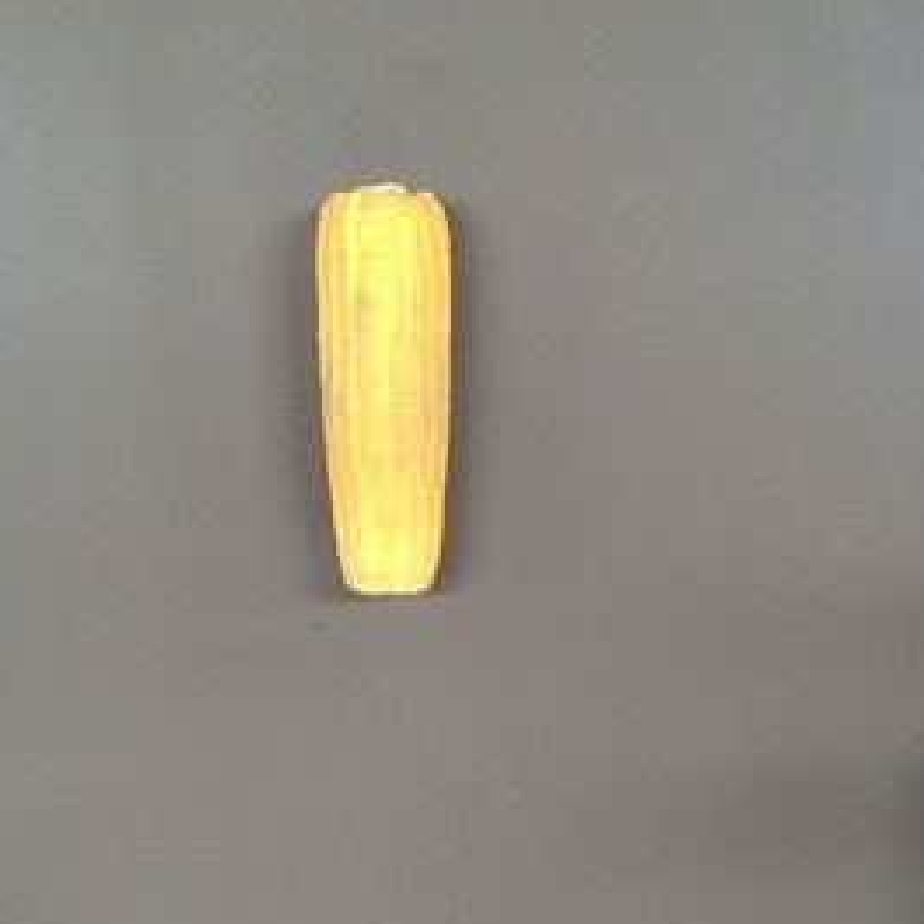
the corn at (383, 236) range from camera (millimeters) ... 496
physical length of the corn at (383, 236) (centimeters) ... 15.3
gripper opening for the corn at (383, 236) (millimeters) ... 48
